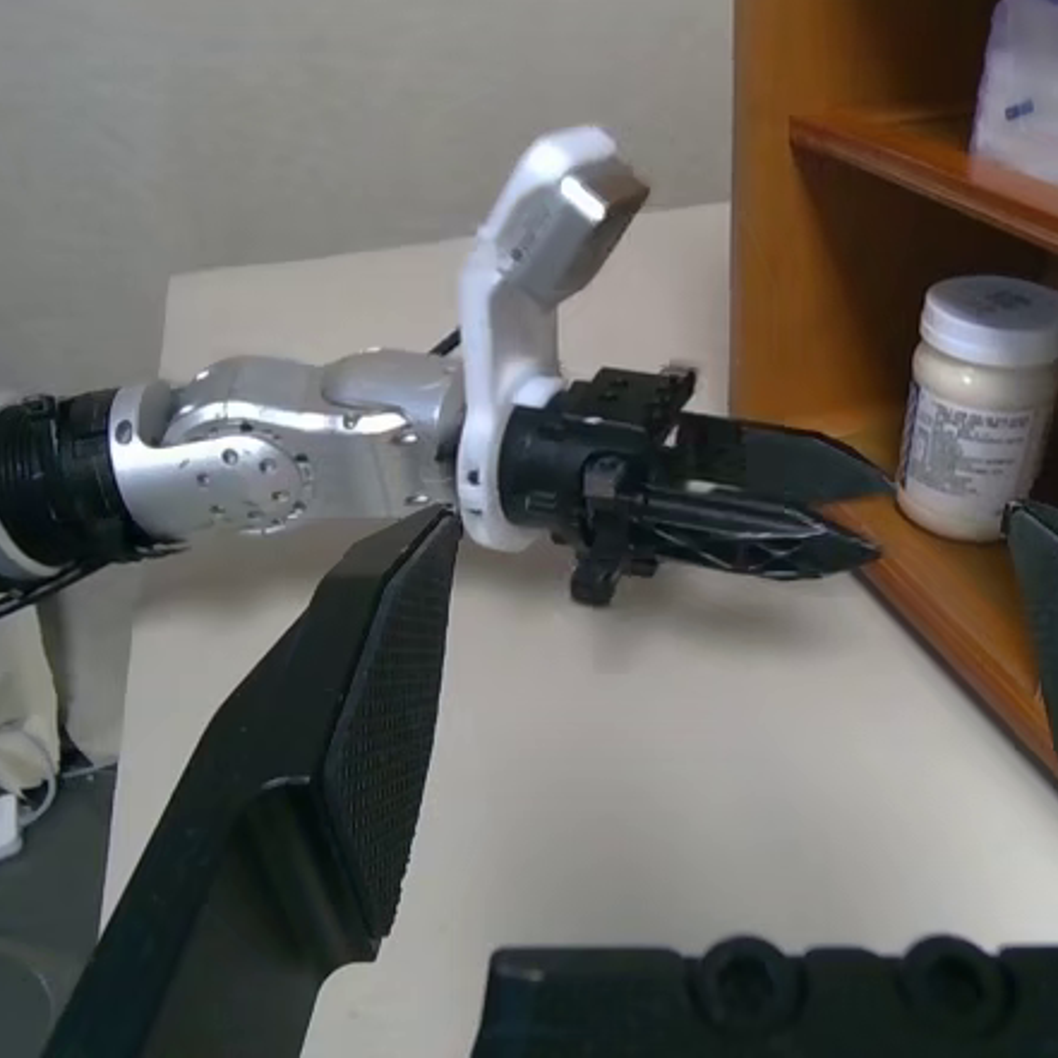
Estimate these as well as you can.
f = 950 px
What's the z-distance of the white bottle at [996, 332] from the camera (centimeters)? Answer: 31.5cm
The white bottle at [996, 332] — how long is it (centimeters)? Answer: 9.8cm
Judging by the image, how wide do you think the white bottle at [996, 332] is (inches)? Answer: 1.9in
